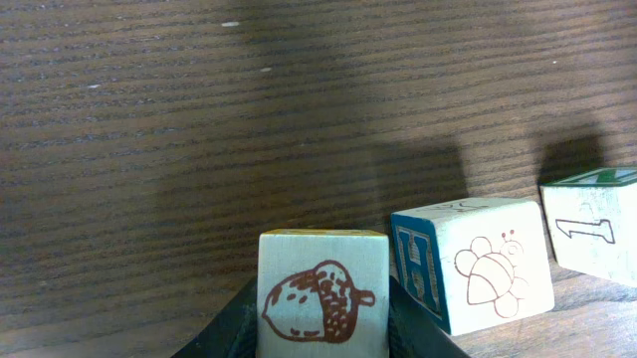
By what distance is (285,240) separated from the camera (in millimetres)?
75

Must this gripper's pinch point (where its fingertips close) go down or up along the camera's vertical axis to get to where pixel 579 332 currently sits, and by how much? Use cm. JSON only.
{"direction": "down", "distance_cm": 2.5}

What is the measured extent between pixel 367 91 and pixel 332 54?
0.056 feet

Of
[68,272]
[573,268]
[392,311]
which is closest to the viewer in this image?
[392,311]

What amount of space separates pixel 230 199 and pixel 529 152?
109 mm

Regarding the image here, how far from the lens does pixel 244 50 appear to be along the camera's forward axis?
4.04 inches

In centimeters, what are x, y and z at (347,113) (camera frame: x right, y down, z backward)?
(0.9, -2.2, -10.8)

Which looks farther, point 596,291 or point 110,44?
point 596,291

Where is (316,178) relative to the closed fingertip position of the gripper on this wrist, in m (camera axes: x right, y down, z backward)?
(-0.001, -0.034, -0.010)

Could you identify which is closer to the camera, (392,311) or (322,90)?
(392,311)

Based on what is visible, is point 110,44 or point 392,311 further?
point 110,44

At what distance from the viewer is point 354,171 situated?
108mm

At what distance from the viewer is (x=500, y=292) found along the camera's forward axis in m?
0.084

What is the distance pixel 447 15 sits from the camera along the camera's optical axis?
115mm

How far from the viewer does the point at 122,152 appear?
9.6cm

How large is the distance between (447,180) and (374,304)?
58 millimetres

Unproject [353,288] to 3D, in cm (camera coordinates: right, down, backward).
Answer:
(0.8, 2.5, -7.4)

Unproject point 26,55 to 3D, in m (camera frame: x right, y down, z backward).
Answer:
(-0.085, -0.036, -0.092)

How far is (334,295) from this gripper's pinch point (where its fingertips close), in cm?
2.3

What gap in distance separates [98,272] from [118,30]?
2.87 inches

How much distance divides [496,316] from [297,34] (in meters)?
0.101

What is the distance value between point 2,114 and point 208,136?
57mm

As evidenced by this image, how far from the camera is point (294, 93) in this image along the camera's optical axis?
0.344 feet

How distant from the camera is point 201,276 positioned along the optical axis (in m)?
0.099

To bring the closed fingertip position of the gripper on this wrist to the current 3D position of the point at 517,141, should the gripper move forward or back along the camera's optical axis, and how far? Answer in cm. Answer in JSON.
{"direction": "forward", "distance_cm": 2.3}

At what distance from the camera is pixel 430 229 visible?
85 mm

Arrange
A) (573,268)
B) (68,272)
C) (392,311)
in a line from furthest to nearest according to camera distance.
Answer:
(573,268) → (68,272) → (392,311)
